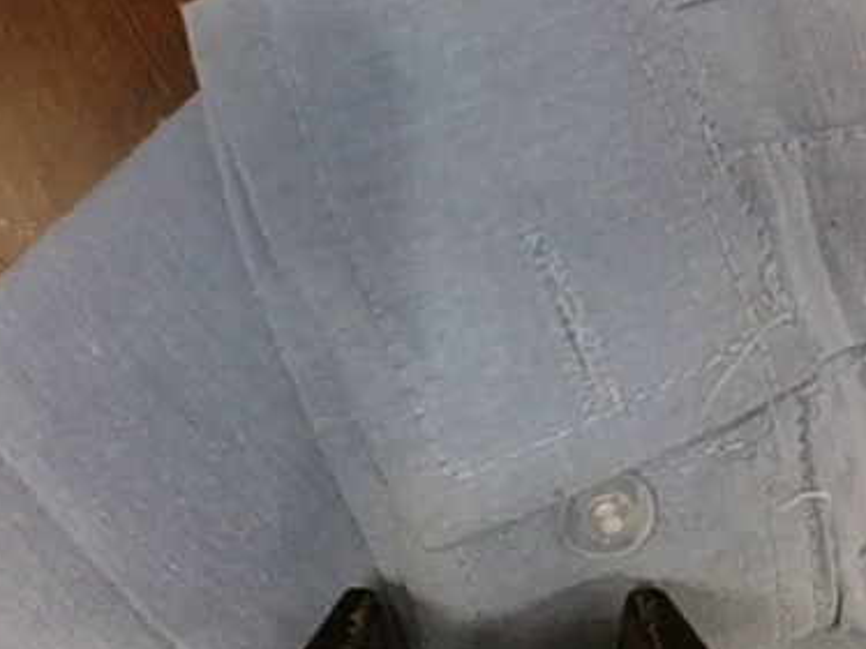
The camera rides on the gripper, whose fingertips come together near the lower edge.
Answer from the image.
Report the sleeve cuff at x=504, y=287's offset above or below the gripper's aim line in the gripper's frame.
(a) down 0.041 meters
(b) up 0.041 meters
b
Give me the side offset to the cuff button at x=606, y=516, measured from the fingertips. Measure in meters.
right 0.013 meters
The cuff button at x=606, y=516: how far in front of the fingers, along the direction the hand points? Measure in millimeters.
8 millimeters
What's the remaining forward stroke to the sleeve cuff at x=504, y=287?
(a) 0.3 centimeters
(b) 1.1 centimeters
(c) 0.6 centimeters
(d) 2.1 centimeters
d
